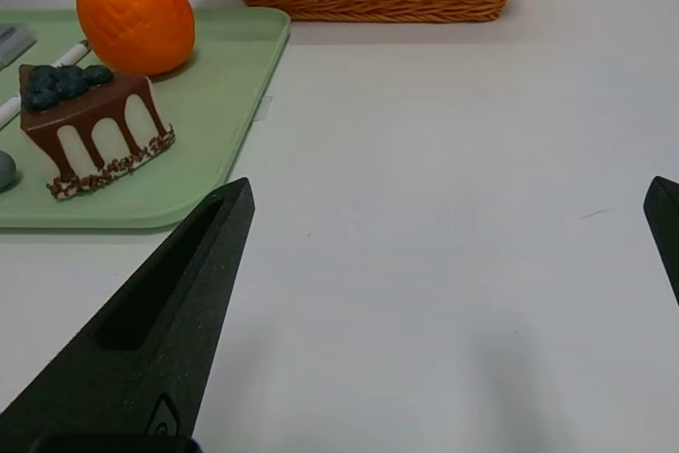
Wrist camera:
Confirm or deny: the cake slice at x=95, y=127 is wider than 3 cm. -> yes
Okay, the cake slice at x=95, y=127 versus the tray: which one's closer to the camera? -> the cake slice
Not the pixel distance, the real one: how far is the cake slice at x=95, y=127 from the orange at x=134, y=10, in centimeters? -> about 11.0 cm
So how far away from us is the orange in this picture, in centimeters? -> about 33.1 cm
